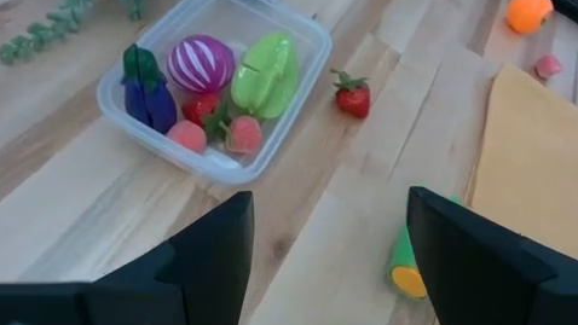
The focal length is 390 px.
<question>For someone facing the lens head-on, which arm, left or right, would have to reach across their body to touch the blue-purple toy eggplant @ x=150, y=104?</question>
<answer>left</answer>
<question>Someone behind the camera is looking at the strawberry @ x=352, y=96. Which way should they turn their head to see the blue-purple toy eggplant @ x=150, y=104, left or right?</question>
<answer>left</answer>
